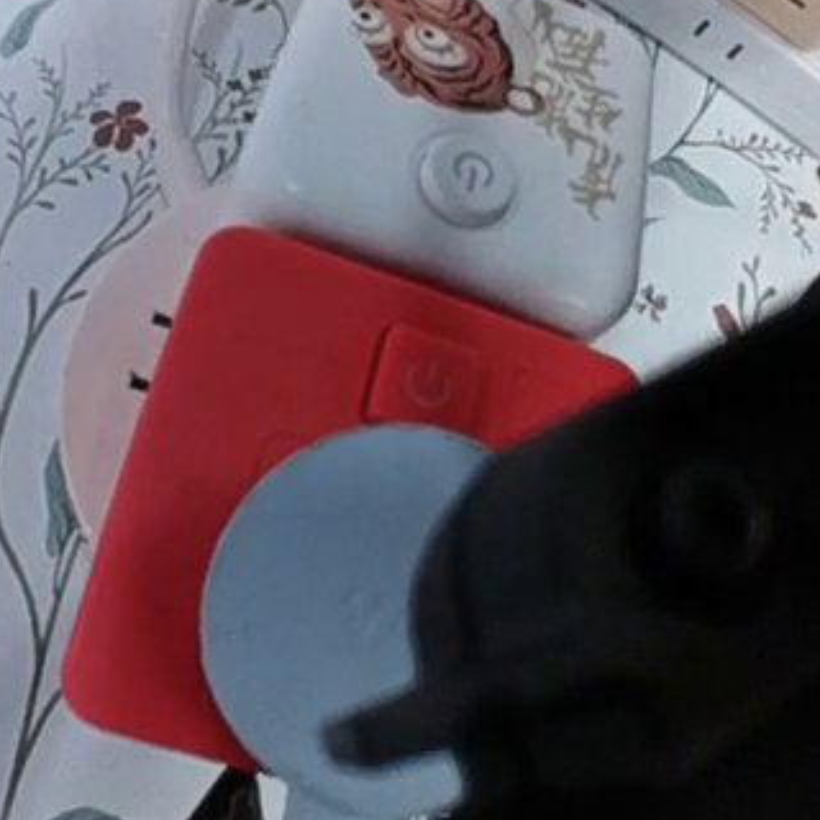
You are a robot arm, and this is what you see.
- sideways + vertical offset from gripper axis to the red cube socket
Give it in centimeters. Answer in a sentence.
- The planar move that aligns the end effector with the red cube socket is 1.3 cm left and 4.9 cm up.
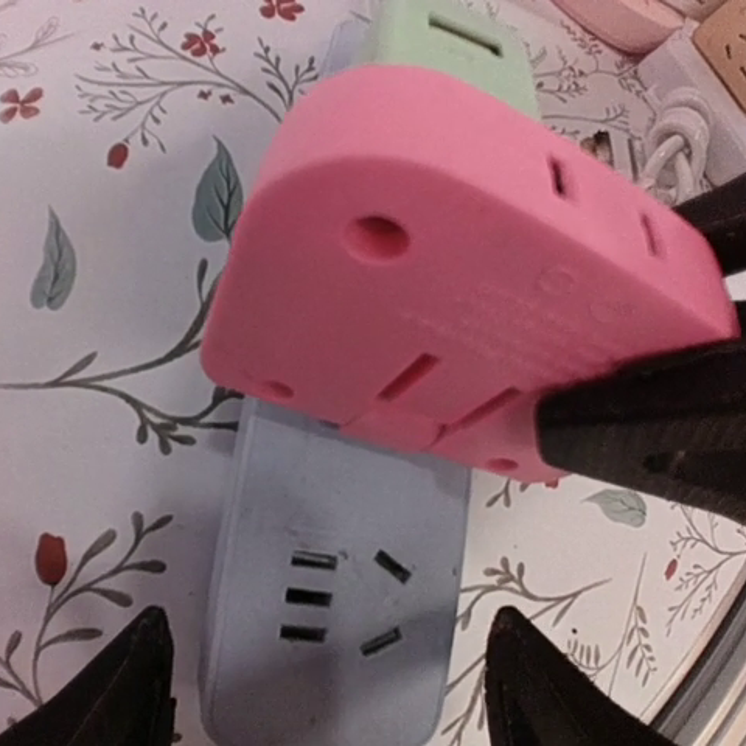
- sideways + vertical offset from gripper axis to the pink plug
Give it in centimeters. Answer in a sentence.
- The planar move that aligns the end effector with the pink plug is 1.0 cm right and 7.5 cm up.
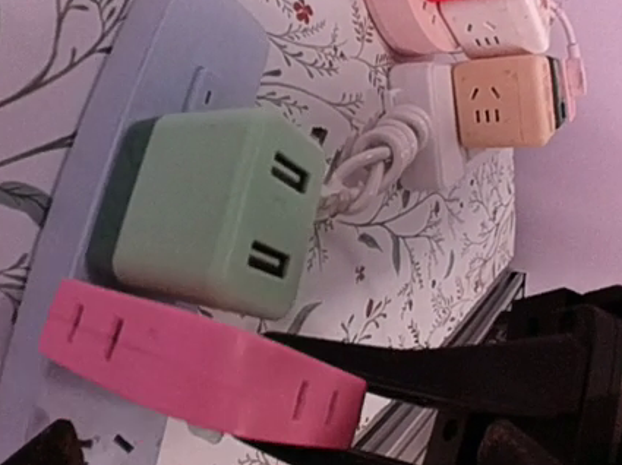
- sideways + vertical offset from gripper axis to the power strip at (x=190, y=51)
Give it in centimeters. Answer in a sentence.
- The planar move that aligns the end effector with the power strip at (x=190, y=51) is 2.6 cm left and 6.8 cm up.
